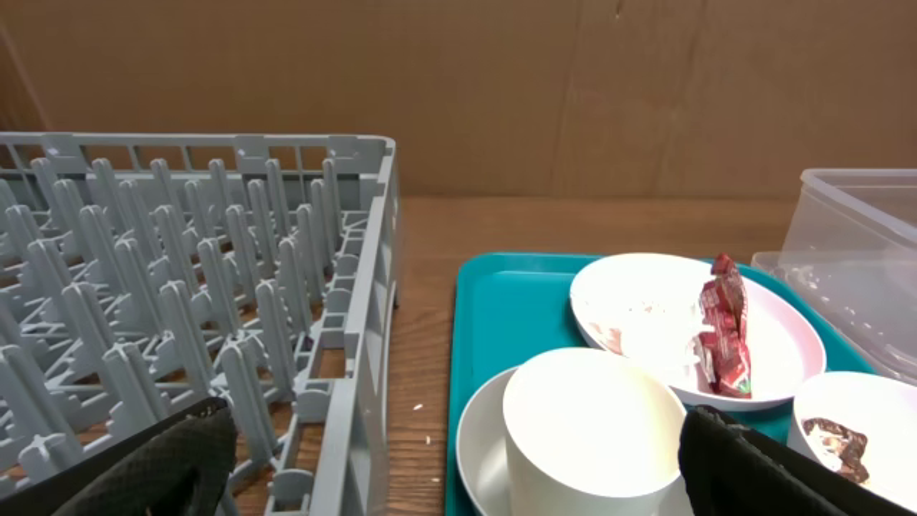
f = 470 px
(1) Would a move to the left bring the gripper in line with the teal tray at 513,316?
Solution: no
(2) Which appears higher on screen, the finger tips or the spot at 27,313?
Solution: the spot at 27,313
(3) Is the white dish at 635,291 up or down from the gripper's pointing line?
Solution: down
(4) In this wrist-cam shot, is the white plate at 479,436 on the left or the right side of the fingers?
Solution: right
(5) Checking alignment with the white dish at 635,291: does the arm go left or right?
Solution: right
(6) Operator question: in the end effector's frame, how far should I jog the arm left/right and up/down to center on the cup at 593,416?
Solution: right 5.8 cm / down 7.3 cm
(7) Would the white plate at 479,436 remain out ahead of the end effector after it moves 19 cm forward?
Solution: no
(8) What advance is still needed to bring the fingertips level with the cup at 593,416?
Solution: 7.6 cm
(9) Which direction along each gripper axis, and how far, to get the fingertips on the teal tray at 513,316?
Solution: right 4.6 cm / down 14.4 cm / forward 26.3 cm
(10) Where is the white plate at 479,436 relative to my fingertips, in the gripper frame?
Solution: right 1.2 cm / down 12.6 cm / forward 11.5 cm
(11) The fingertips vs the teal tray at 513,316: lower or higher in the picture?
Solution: lower
